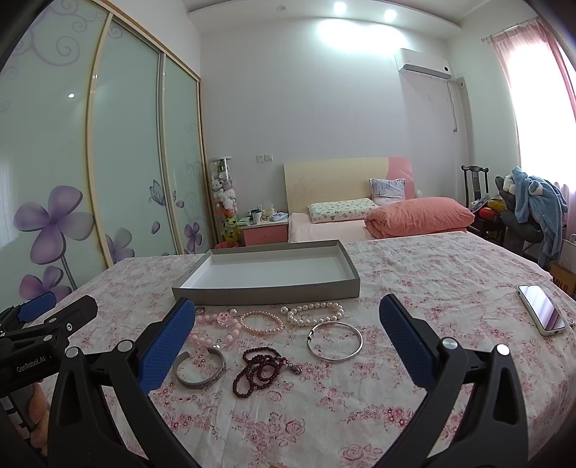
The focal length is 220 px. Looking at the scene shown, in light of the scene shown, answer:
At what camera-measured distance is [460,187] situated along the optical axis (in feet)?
7.71

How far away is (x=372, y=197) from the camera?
2.26 m

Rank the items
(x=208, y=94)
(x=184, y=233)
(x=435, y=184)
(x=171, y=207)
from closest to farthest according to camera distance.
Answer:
(x=171, y=207) → (x=184, y=233) → (x=208, y=94) → (x=435, y=184)

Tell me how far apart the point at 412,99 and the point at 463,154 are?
107.8cm

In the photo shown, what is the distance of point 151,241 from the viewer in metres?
1.36

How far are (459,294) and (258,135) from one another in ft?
7.88

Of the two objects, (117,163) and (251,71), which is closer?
(117,163)

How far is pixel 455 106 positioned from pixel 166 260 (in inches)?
141.36

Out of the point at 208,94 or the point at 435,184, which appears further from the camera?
the point at 435,184

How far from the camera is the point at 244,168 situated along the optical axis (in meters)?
2.38

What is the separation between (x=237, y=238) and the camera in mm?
2343

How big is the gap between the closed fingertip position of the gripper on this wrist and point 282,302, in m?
0.23

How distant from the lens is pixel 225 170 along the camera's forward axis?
7.203ft

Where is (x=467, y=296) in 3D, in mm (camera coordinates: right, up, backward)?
(298, -104, -268)

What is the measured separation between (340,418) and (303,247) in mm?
414

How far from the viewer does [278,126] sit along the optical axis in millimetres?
2250

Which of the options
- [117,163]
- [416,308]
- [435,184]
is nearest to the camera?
[416,308]

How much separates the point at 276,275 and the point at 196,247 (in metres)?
1.79

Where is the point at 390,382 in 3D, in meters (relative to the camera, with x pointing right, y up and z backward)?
(0.106, -0.153, -0.173)

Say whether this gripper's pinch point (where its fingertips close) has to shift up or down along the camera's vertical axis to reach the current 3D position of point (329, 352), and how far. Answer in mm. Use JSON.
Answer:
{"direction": "down", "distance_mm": 105}

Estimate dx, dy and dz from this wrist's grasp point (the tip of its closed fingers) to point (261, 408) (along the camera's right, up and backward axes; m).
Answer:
(-0.026, -0.133, -0.037)

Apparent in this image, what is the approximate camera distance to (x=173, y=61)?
1.44 meters

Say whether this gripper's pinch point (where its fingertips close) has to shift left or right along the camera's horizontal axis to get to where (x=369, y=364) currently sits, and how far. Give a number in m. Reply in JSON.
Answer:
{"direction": "right", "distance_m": 0.089}

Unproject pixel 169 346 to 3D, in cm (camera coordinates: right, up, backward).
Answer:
(-5.0, -4.8, -7.6)

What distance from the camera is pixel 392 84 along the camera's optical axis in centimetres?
204.3

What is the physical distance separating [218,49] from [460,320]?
3185 mm

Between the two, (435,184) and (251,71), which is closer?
(251,71)
